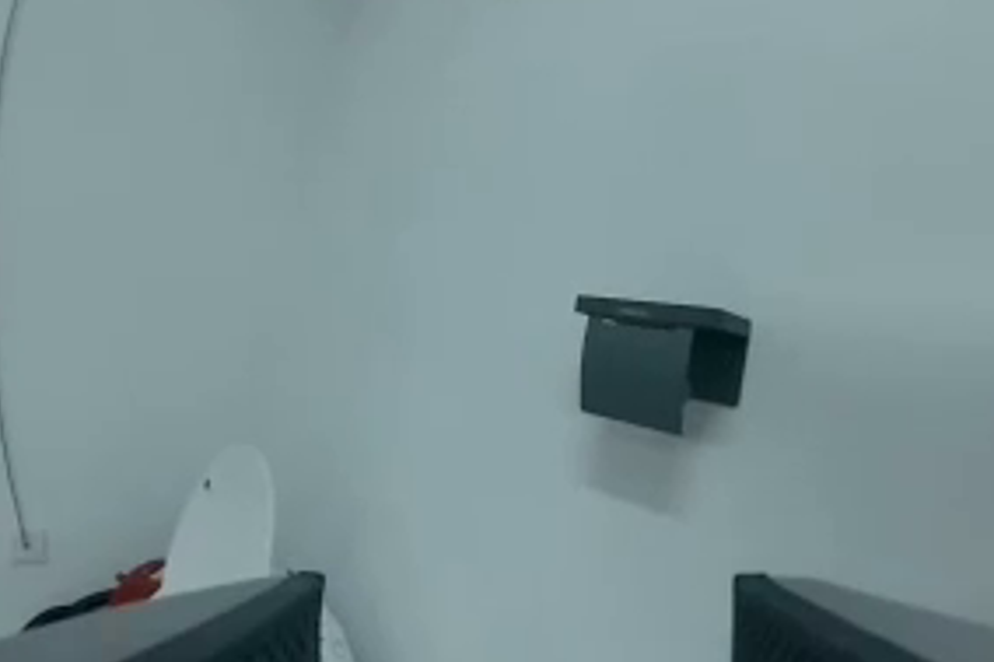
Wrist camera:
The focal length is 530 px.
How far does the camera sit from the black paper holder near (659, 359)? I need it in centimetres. 52.9 centimetres
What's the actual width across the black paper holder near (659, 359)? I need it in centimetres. 13.0 centimetres
